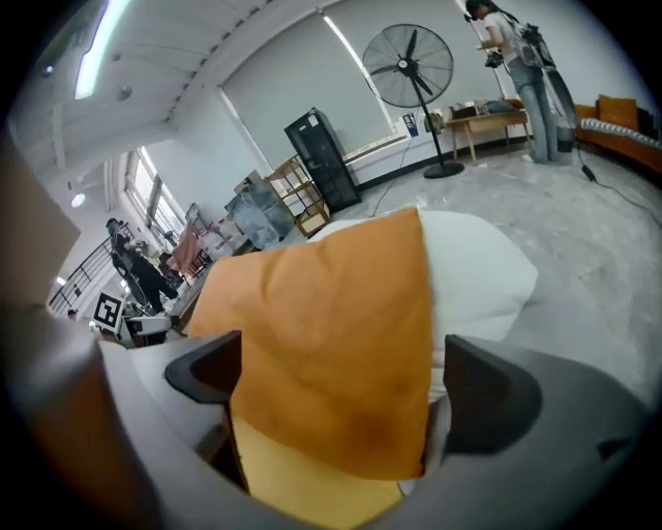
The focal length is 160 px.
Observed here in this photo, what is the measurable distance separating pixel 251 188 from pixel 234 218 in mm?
509

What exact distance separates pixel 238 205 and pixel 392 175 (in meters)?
1.993

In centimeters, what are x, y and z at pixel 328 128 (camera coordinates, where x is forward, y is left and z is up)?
(126.4, 7.1, 131.4)

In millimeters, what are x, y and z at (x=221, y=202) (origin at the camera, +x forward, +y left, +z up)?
(2351, 2049, 1079)

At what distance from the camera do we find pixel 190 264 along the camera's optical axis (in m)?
2.076

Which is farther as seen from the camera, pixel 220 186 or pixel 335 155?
pixel 220 186

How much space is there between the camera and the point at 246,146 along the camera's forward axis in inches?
68.87

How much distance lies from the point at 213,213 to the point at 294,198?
179.0 cm

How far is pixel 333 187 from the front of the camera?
5.215 ft

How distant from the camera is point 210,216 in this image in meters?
2.568

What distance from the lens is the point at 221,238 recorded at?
212.6cm

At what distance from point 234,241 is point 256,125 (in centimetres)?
183.6

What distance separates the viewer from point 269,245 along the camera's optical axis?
6.912 ft

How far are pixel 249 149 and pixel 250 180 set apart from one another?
17.87 inches

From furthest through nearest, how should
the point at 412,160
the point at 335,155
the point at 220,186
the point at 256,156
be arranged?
the point at 220,186 → the point at 256,156 → the point at 412,160 → the point at 335,155

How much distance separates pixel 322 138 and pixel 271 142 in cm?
112.2

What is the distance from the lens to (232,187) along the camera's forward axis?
7.110ft

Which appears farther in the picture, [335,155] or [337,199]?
[337,199]

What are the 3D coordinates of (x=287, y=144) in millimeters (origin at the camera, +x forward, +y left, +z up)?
(1849, 687, 1666)

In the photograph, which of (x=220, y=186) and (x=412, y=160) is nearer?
(x=412, y=160)

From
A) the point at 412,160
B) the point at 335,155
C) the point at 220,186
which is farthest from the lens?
the point at 220,186

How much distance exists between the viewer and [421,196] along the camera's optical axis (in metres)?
1.102

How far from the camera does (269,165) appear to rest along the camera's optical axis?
6.775 feet
